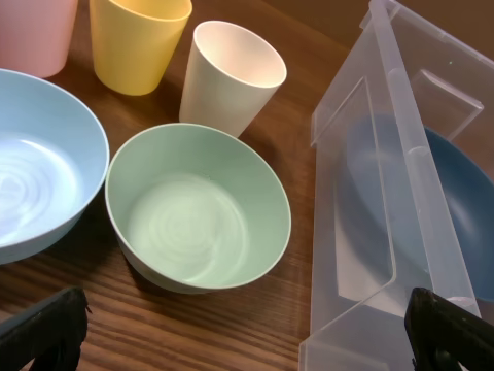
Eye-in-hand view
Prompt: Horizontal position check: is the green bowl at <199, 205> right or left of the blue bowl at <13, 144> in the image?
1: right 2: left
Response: 1

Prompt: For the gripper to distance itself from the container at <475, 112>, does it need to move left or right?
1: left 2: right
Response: 1

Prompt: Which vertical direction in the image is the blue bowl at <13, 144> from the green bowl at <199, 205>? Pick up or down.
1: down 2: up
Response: 2

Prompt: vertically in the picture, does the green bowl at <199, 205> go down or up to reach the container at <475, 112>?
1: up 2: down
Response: 1

